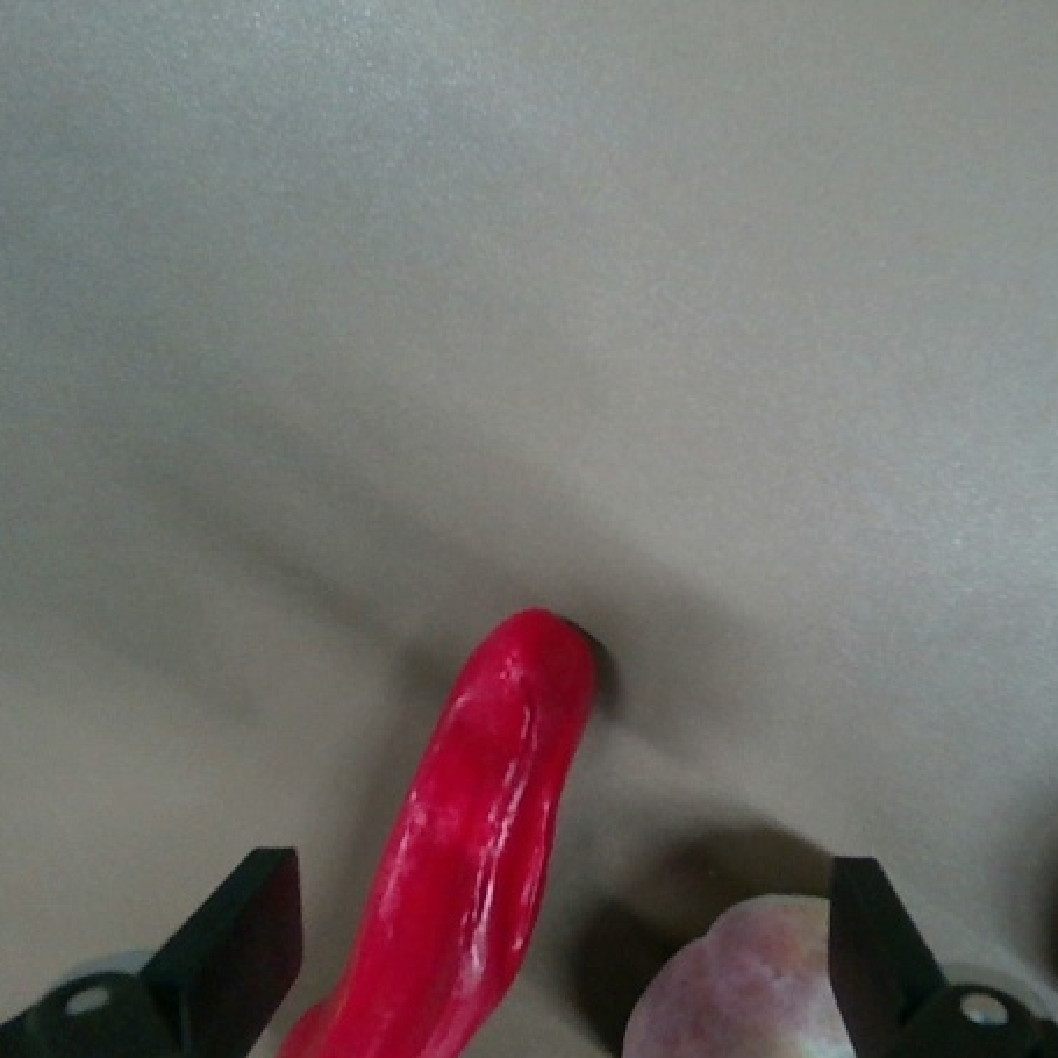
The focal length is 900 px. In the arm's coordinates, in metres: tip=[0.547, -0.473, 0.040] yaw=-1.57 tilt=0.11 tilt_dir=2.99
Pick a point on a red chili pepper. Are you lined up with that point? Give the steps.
Red chili pepper: pixel (466, 875)
Where the gripper would land: (582, 797)
Offset right in the picture ≈ -0.020 m
Offset up in the picture ≈ 0.001 m
Picture right, in the arm's axes = (cos(yaw), sin(yaw)) = (cos(-1.57), sin(-1.57)) = (0.001, -1.000)
Picture up, in the arm's axes = (-sin(yaw), cos(yaw)) = (1.000, 0.001)
Move = offset right × picture right + offset up × picture up = -0.020 × (0.001, -1.000) + 0.001 × (1.000, 0.001) = (0.001, 0.020) m
New position = tip + move = (0.547, -0.473) + (0.001, 0.020) = (0.548, -0.453) m
Distance to move = √(0.001² + 0.020²) = 0.02002 m
Lined up (within 0.02 m)? 0.02002 ≥ 0.02, so no
